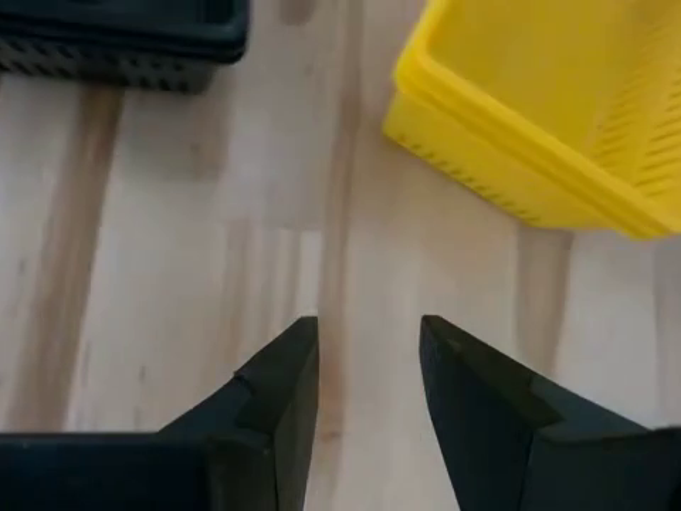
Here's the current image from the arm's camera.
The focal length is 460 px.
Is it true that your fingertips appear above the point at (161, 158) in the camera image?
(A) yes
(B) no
(B)
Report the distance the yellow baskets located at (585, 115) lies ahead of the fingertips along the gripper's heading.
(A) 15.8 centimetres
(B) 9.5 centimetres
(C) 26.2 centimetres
(A)
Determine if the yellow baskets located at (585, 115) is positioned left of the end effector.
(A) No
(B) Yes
(A)
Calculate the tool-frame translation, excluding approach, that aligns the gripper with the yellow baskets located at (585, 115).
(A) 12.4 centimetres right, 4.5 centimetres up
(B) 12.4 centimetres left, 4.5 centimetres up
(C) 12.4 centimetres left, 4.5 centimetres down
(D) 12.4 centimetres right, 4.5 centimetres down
(A)
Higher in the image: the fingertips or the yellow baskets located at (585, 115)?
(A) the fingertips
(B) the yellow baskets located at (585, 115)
(B)
